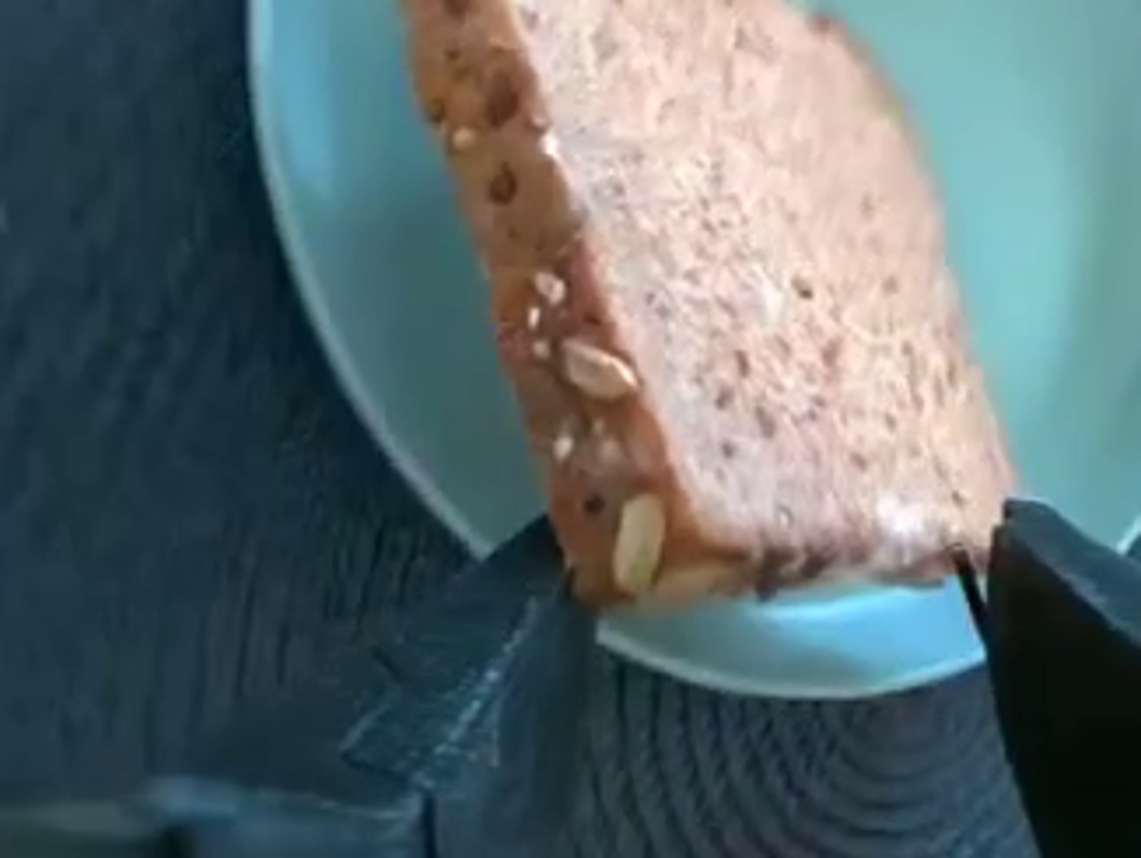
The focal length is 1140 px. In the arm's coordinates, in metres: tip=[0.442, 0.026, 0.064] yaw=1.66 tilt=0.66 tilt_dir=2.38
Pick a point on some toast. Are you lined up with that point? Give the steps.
Toast: at (701, 302)
Going straight down, the gripper lands at: (779, 545)
Error right in the picture ≈ -0.006 m
Error up in the picture ≈ 0.024 m
Picture right, in the arm's axes = (cos(yaw), sin(yaw)) = (cos(1.66), sin(1.66)) = (-0.089, 0.996)
Picture up, in the arm's axes = (-sin(yaw), cos(yaw)) = (-0.996, -0.089)
Move = error right * picture right + error up * picture up = -0.006 * (-0.089, 0.996) + 0.024 * (-0.996, -0.089) = (-0.023, -0.008) m
New position = tip + move = (0.442, 0.026) + (-0.023, -0.008) = (0.419, 0.018) m
Distance to move = sqrt((-0.023)^2 + (-0.008)^2) = 0.024 m
Lined up (within 0.02 m)? 0.024 >= 0.02, so no
